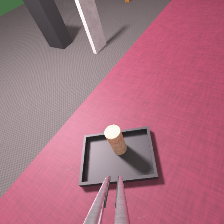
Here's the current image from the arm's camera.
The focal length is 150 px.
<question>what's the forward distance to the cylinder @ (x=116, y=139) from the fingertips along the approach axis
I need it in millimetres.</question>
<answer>roughly 194 millimetres</answer>
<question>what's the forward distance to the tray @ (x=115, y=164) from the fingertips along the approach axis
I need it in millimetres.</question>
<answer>roughly 235 millimetres</answer>
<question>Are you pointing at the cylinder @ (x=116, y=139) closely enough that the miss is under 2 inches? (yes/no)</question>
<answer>yes</answer>
